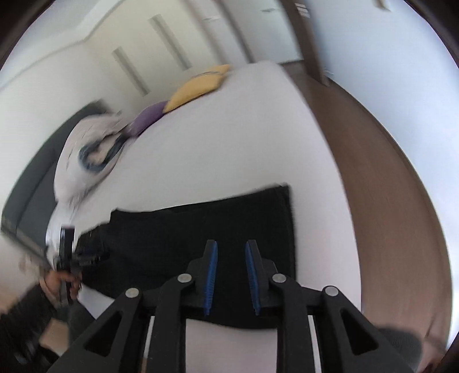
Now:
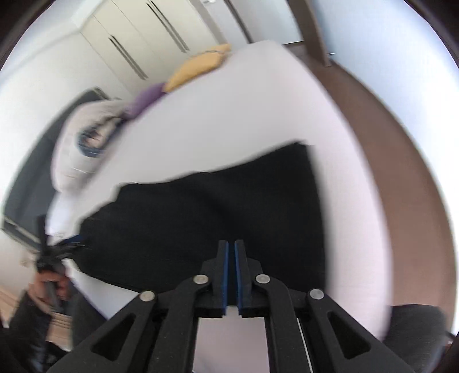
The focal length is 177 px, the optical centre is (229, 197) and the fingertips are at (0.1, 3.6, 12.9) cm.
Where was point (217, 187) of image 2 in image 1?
[203, 220]
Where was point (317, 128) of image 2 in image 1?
[301, 167]
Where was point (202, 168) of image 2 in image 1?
[191, 200]
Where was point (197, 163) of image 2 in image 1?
[187, 194]
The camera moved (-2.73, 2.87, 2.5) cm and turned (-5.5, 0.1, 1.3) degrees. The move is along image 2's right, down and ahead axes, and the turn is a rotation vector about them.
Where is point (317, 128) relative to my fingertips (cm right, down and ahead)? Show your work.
Same point in image 1: (301, 167)
Lens distortion: too large to triangulate
Depth by eye ≈ 26.8 cm
Right of the camera ≈ 15.5 cm
Down from the camera ≈ -12.2 cm
From the fingertips = (right, down, depth) − fingertips = (15.5, -12.2, 26.8) − (0.1, 3.6, 12.9) = (15.4, -15.8, 13.9) cm
Is that point where the fingertips would close? no
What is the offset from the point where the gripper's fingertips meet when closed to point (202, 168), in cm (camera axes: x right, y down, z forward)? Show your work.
Same point in image 1: (191, 200)
Lens distortion: small
With the camera's turn undone = (191, 200) rotated by (5.5, -0.1, -1.3) degrees = (190, 184)
Parallax in y = 184 − 168 = 16 px
Pixels from centre = 184 − 197 = -13 px
Depth = (focal length × move down − pixels from centre × move ahead) / parallax = (177 × 2.87 − (-13) × 2.5) / 16 = (507.99 − (-32.5)) / 16 = 540.49 / 16 = 33.8 cm
Right of the camera ≈ -5.3 cm
Down from the camera ≈ -5.6 cm
From the fingertips = (right, down, depth) − fingertips = (-5.3, -5.6, 33.8) − (0.1, 3.6, 12.9) = (-5.4, -9.2, 20.9) cm
Is that point where the fingertips would close? no
